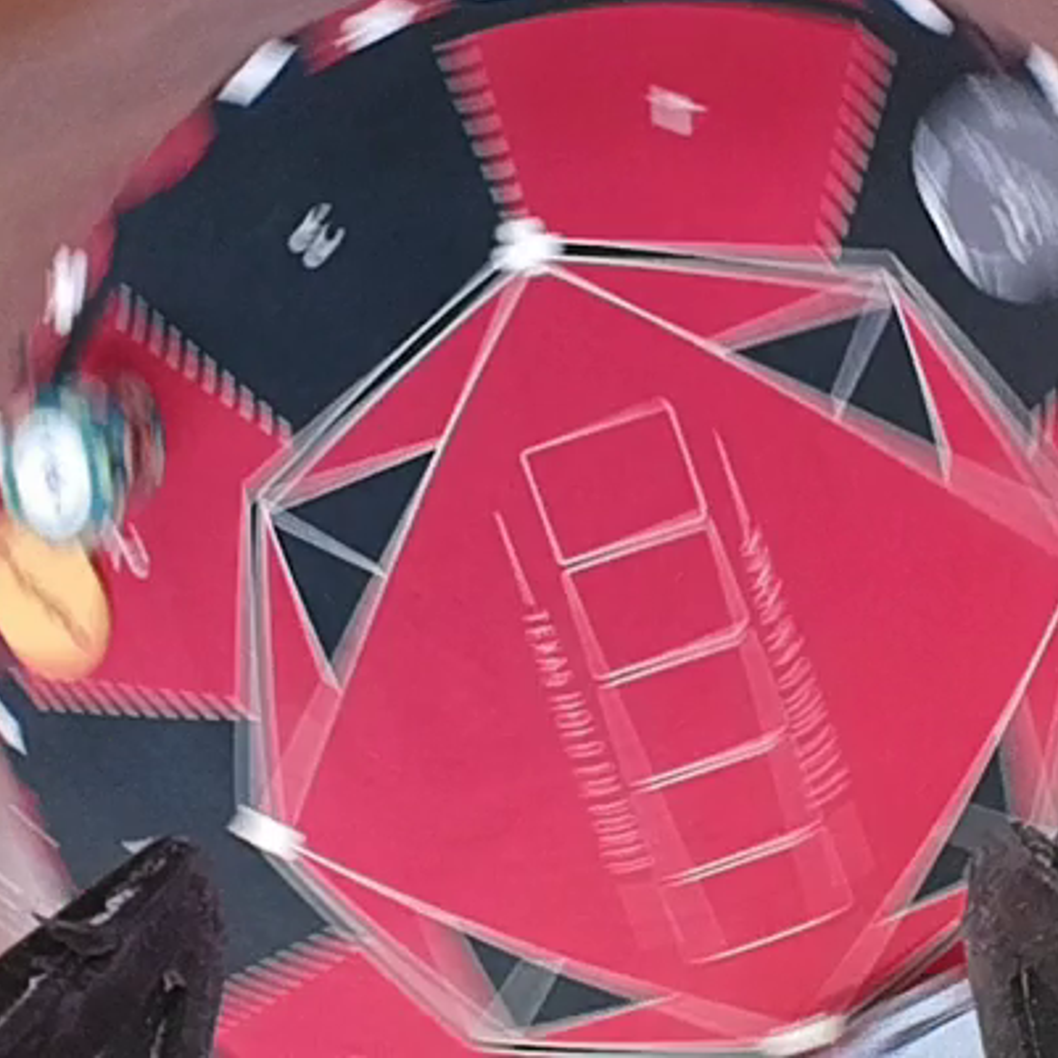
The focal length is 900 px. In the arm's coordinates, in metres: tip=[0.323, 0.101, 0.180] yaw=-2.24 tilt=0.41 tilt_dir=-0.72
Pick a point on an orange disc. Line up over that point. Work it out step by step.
Orange disc: pixel (43, 589)
Going straight down, the gripper lands at: (575, 608)
Error right in the image ~ -0.177 m
Error up in the image ~ 0.003 m
Image right, in the arm's axes = (cos(yaw), sin(yaw)) = (cos(-2.24), sin(-2.24)) = (-0.620, -0.784)
Image up, in the arm's axes = (-sin(yaw), cos(yaw)) = (0.784, -0.620)
Move = error right * image right + error up * image up = -0.177 * (-0.620, -0.784) + 0.003 * (0.784, -0.620) = (0.112, 0.137) m
New position = tip + move = (0.323, 0.101) + (0.112, 0.137) = (0.435, 0.238) m
Length of the move = sqrt(0.112**2 + 0.137**2) = 0.177 m
Lined up before the move (within 0.02 m)? 0.177 >= 0.02, so no
